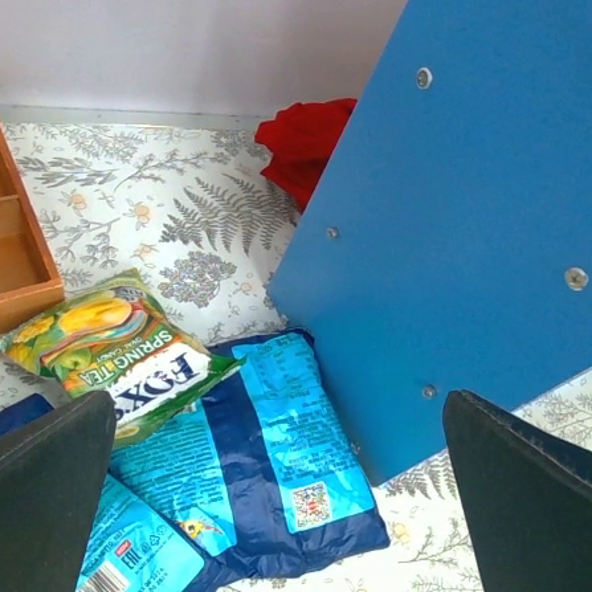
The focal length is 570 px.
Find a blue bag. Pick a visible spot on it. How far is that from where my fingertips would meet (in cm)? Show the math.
Where the fingertips would meet: at (281, 396), depth: about 14.9 cm
Blue bag: at (246, 470), depth: about 39.8 cm
Forward = object depth - fingertip depth = 39.8 - 14.9 = 24.9 cm
Right of the fingertips: about -2.8 cm
Down from the fingertips: about 8.4 cm
Total distance = sqrt(forward^2 + right^2 + down^2) = sqrt(24.9^2 + (-2.8)^2 + 8.4^2) = 26.4 cm
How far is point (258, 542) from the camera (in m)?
0.394
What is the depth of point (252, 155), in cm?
60.5
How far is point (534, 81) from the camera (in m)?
0.242
